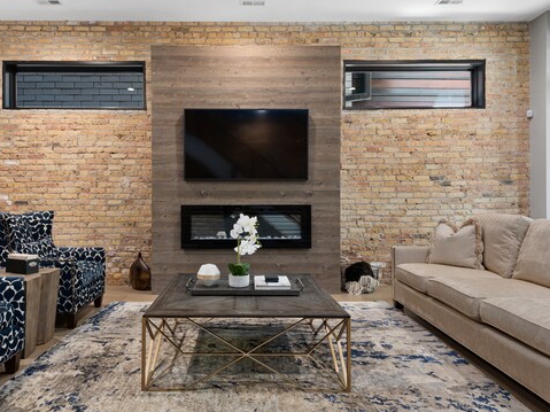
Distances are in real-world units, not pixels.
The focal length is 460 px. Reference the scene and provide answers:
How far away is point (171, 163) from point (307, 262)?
6.07 feet

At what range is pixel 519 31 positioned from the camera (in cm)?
580

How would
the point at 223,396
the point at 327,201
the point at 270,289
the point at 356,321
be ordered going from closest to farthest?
the point at 223,396 < the point at 270,289 < the point at 356,321 < the point at 327,201

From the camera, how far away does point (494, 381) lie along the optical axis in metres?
2.79

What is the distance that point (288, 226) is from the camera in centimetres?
509

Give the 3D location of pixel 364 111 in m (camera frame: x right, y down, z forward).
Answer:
(1.09, -1.16, 5.68)

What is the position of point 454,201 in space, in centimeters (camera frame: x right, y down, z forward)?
(218, -6, 577)

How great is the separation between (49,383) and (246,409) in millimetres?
1178

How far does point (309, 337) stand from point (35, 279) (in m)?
1.96

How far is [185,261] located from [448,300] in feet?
9.01

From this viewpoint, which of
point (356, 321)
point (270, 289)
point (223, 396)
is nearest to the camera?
point (223, 396)

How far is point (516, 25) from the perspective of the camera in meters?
5.79

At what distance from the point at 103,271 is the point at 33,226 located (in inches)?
31.5

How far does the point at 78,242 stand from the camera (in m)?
5.41

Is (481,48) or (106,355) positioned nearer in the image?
(106,355)

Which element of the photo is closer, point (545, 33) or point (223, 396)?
point (223, 396)

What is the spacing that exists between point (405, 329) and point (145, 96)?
3902 millimetres

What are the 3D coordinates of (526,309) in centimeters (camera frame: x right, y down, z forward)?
(136, 56, 261)

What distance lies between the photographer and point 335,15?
538 cm

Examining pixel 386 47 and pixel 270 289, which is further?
pixel 386 47

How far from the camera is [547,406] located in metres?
2.50

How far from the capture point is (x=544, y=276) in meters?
3.28

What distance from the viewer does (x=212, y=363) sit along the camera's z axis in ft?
9.47
